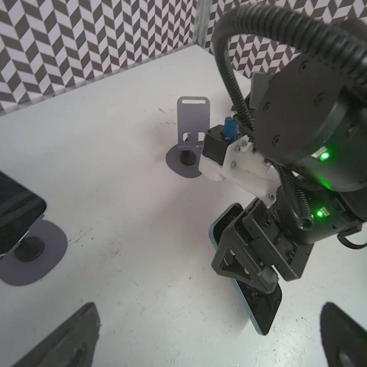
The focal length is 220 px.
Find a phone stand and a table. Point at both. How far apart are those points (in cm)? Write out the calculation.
Phone stand: at (194, 121), depth: about 38.3 cm
Table: at (123, 210), depth: about 36.3 cm
Difference across the image: about 18.4 cm
Depth difference = 38.3 - 36.3 = 2.0 cm
Distance = sqrt(difference across the image^2 + depth difference^2) = sqrt(18.4^2 + 2.0^2) = 18.5 cm
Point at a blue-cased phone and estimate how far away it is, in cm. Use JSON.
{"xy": [263, 308], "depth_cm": 27.2}
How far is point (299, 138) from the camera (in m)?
0.10
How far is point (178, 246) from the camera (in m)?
0.35
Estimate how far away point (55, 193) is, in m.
0.36
